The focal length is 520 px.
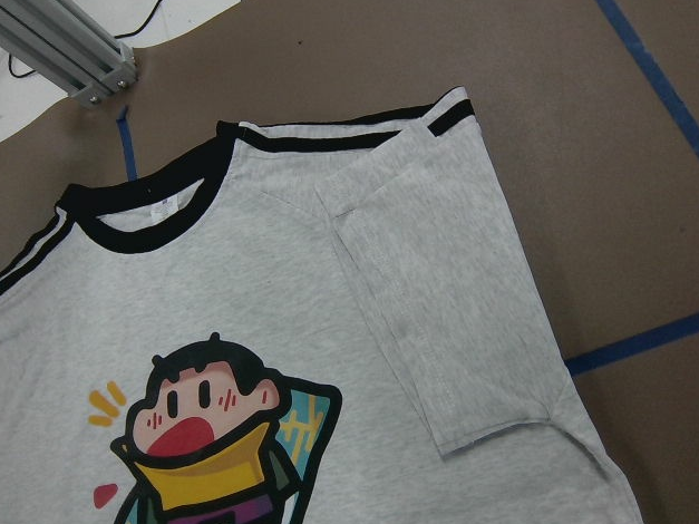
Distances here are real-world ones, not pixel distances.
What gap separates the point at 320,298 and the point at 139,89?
11.24 inches

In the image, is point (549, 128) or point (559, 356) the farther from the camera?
point (549, 128)

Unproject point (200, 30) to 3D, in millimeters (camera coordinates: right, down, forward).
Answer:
(-141, -219, 487)

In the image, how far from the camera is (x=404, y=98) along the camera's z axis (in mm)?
395

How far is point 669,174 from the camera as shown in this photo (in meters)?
0.317

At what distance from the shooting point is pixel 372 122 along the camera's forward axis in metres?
0.395

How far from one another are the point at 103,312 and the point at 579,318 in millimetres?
365

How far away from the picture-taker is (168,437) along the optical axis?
14.93 inches

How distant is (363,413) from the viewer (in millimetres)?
337

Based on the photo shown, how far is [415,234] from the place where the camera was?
0.354m

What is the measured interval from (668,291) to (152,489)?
367mm

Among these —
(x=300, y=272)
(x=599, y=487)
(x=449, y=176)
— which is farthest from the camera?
(x=300, y=272)

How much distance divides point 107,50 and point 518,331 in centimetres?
41.3

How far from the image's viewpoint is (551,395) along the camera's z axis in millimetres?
295

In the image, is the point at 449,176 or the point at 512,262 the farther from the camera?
the point at 449,176

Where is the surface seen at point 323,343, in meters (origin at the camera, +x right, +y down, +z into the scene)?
(-0.018, 0.057, 0.359)

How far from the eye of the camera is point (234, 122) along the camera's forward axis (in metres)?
0.443

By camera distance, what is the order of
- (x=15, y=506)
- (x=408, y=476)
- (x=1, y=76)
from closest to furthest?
(x=408, y=476)
(x=15, y=506)
(x=1, y=76)

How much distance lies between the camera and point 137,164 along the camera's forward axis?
46.7 cm

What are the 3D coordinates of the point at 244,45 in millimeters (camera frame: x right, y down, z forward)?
(-94, -196, 464)

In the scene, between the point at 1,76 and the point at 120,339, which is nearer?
the point at 120,339

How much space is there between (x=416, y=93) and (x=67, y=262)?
1.102 ft

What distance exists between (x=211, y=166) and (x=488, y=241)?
0.781 feet
